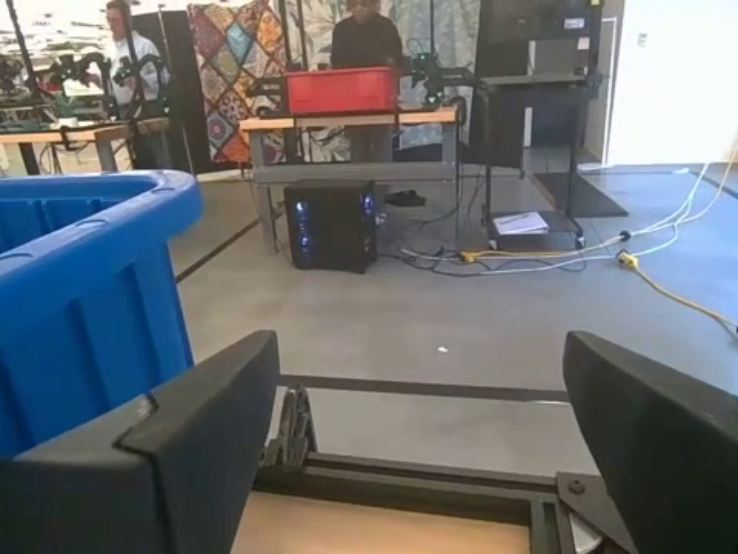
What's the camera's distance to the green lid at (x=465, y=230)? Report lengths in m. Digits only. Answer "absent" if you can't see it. absent
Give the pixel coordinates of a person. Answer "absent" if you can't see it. (x=368, y=31)
